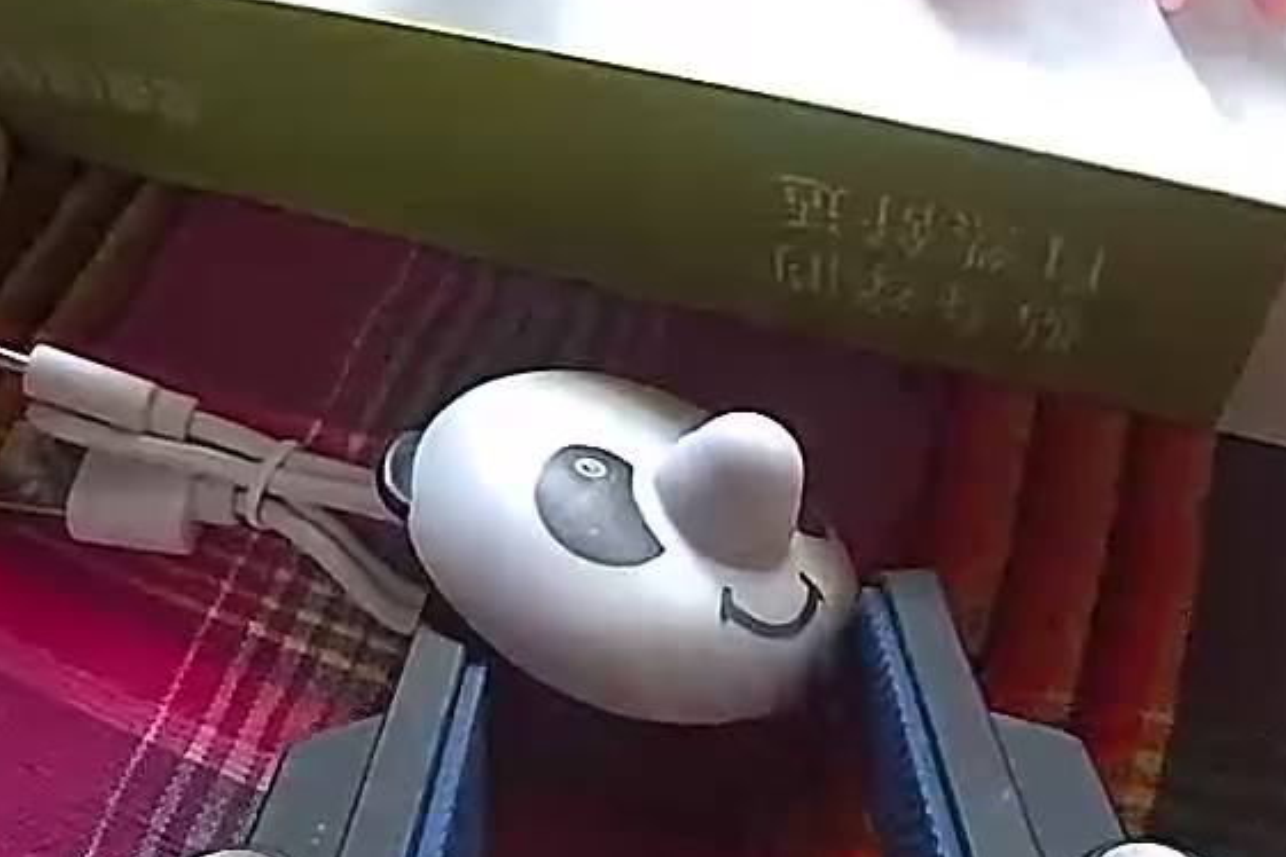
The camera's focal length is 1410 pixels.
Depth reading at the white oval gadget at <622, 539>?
11.3 cm from the camera.
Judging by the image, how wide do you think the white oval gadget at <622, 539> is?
About 3.9 cm, judging by the image.
